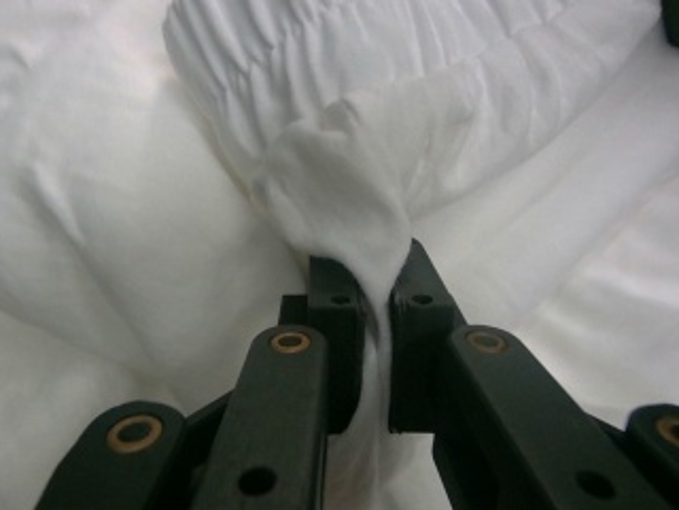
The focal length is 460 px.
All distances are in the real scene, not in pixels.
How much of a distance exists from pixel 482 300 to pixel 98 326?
0.11m

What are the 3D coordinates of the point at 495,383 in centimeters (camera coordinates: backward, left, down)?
(-6.4, -2.1, 1.8)

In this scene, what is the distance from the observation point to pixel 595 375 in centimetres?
14.2

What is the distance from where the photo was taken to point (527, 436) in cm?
5.3

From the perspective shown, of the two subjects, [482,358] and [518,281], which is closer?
[482,358]

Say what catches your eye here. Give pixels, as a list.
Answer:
- garment (81, 213)

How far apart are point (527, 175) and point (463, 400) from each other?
112 mm

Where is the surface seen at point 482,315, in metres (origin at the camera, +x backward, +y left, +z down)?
(-0.141, -0.043, 0.018)

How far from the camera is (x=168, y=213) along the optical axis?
129 mm

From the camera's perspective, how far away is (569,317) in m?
0.14

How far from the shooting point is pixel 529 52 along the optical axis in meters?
0.15

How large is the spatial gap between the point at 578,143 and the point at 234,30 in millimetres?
122

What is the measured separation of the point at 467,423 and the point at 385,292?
0.03 metres

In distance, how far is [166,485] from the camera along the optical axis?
2.06 inches

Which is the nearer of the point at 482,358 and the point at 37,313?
the point at 482,358

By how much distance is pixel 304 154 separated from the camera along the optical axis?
103 mm

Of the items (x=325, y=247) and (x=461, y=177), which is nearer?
(x=325, y=247)

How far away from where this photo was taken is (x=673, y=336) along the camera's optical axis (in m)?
0.15
